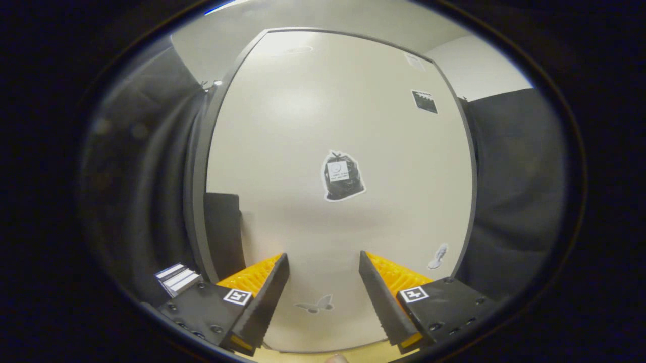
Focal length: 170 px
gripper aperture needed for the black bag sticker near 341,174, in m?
I'd estimate 0.038m.
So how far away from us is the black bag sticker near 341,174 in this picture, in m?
0.164m or so.
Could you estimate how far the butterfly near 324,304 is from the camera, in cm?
Maybe 15.7cm.
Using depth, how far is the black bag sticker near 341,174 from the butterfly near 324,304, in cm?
Close to 18.2cm.
